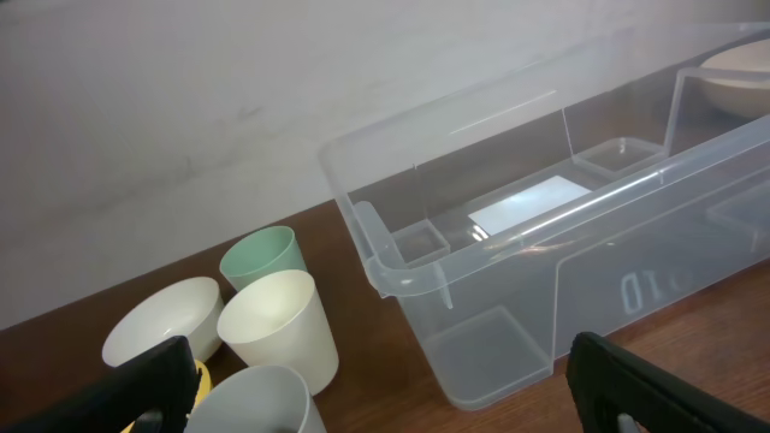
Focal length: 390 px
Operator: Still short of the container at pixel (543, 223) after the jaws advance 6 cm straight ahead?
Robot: yes
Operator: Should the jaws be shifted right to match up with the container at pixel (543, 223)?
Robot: yes
